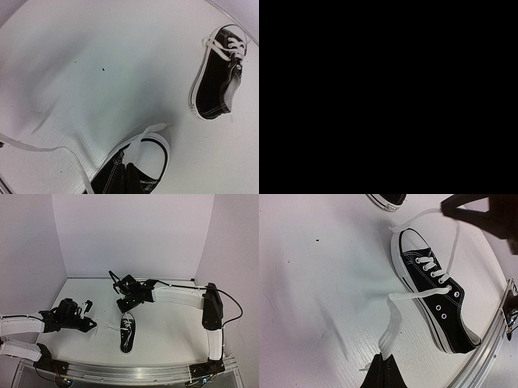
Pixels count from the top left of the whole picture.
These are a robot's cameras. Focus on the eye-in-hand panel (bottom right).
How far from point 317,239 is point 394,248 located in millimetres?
130

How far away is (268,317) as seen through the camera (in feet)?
0.448

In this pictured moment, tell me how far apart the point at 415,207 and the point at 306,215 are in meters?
0.279

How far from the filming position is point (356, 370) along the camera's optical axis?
0.165m

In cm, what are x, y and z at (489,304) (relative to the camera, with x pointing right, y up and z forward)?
(33.3, -5.2, 35.1)

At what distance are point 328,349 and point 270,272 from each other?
13.9 cm

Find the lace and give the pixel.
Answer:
[394, 320]

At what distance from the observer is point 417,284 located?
0.702 feet

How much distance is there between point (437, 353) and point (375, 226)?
269 millimetres

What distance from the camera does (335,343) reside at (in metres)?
0.166

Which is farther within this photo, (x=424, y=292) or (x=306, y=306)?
(x=424, y=292)

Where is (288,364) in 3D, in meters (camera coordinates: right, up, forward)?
(-0.126, -0.100, 0.130)

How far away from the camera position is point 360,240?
228mm

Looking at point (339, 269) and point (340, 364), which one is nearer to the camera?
point (340, 364)

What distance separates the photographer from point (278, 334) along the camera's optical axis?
13.7 centimetres

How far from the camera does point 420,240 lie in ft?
0.772

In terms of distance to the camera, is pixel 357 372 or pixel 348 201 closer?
pixel 357 372

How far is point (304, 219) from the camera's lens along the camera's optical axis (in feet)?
0.644
